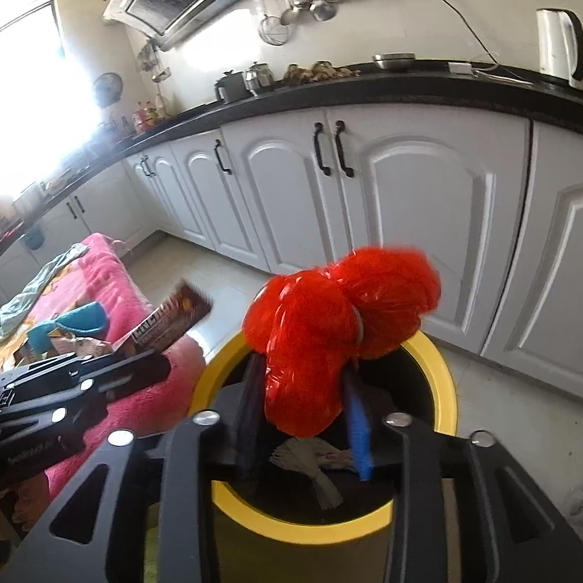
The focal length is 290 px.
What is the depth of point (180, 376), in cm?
27.6
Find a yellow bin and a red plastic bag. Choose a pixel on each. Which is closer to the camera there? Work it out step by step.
Yellow bin: at (440, 394), depth ≈ 23.6 cm
Red plastic bag: at (313, 320), depth ≈ 11.5 cm
Depths: 11.5 < 23.6
Closer to the camera: red plastic bag
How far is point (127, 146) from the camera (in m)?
1.359
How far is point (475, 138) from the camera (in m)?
0.348
